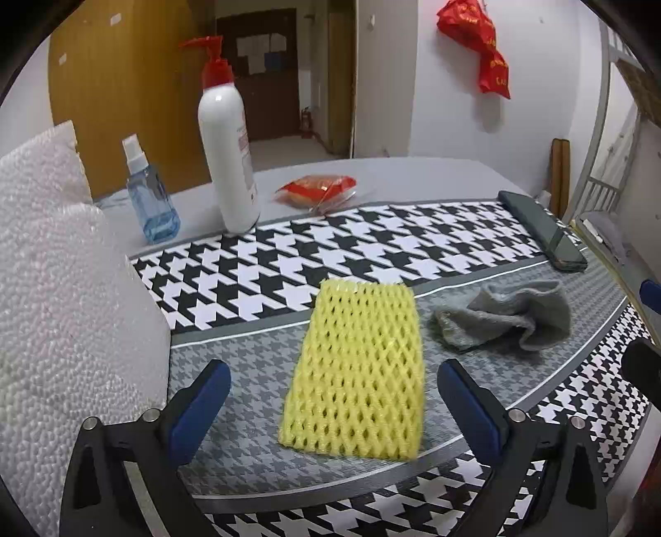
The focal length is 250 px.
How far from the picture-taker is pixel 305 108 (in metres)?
2.84

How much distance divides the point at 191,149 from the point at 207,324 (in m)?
1.92

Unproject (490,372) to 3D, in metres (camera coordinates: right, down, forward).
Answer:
(0.105, 0.056, 0.138)

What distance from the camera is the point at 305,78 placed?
2560 millimetres

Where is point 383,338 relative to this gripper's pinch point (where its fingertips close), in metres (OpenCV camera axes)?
(0.031, -0.005, 0.015)

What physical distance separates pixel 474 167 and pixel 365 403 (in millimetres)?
478

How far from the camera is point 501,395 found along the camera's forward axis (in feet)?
0.41

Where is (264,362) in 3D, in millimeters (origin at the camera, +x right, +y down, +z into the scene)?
(-42, 46, 150)

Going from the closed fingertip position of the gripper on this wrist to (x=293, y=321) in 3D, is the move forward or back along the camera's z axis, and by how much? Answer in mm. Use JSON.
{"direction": "forward", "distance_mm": 40}

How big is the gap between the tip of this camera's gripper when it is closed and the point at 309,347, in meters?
0.02

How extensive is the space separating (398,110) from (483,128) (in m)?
0.52

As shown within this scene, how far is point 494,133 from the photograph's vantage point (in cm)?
107.4

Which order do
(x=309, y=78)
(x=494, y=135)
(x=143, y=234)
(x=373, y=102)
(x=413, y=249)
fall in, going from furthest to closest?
(x=309, y=78)
(x=373, y=102)
(x=494, y=135)
(x=143, y=234)
(x=413, y=249)

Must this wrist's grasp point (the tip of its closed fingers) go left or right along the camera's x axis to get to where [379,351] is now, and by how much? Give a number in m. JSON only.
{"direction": "right", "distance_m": 0.027}

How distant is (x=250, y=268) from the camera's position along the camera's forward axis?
207 mm

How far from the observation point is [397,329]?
0.15 metres

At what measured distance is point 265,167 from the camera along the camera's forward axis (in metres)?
2.32

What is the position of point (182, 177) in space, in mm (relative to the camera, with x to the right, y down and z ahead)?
(-959, -713, 1320)

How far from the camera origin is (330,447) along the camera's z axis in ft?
0.35

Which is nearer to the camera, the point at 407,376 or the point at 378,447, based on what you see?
the point at 378,447

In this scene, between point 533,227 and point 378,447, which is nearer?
point 378,447

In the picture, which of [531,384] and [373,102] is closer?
[531,384]

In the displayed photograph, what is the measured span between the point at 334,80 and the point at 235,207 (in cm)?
253.9

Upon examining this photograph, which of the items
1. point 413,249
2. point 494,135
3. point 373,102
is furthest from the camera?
point 373,102

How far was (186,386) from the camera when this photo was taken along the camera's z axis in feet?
0.44

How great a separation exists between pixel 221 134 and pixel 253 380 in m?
0.19

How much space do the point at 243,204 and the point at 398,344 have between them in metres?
0.18
